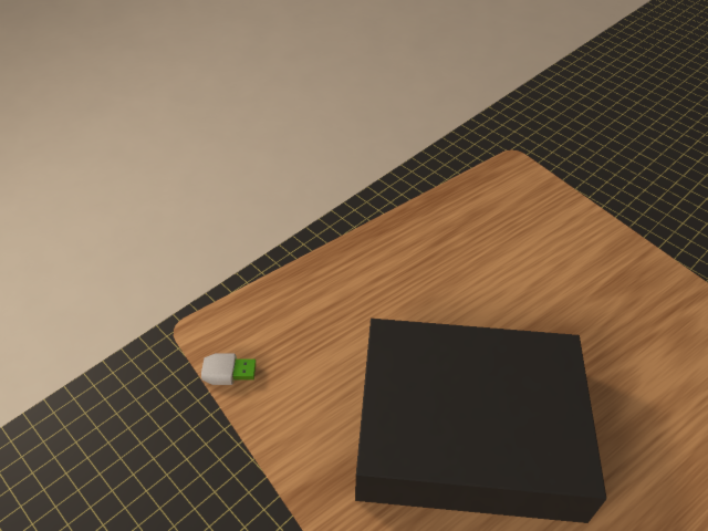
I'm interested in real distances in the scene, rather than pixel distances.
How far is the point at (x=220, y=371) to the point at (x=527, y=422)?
17.2 centimetres.
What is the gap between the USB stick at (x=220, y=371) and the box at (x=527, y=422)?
6.5 centimetres.
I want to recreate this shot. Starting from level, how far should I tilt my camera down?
49 degrees.
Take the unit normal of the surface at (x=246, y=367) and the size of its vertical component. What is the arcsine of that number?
90 degrees.
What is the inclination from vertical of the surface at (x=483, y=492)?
1 degree.
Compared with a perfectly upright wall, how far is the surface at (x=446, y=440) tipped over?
90 degrees.
